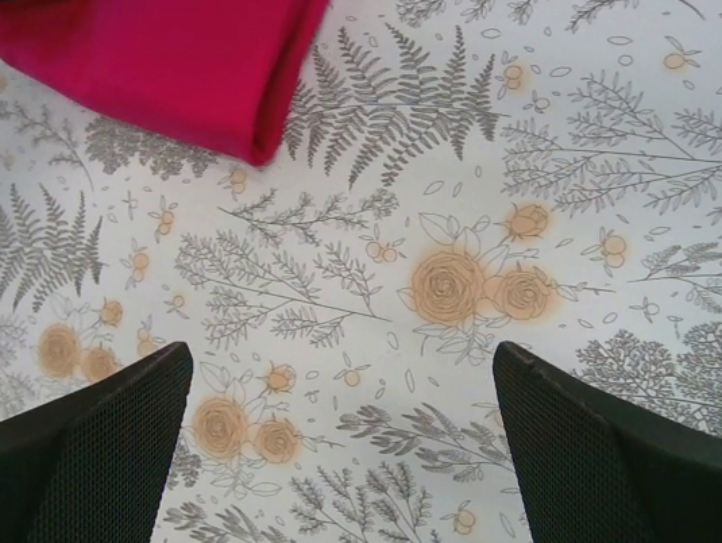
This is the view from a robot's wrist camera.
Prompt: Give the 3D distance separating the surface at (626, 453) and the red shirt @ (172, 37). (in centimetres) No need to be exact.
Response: 35 cm

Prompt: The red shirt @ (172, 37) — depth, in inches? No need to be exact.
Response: 13 in.

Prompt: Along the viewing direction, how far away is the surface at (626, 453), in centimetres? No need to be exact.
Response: Somewhere near 8 cm.

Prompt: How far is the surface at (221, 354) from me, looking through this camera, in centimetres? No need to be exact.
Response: Depth: 34 cm.

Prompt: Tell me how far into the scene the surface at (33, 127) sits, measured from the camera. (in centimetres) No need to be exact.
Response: I'd estimate 41 cm.

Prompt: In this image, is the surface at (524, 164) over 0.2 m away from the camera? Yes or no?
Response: Yes

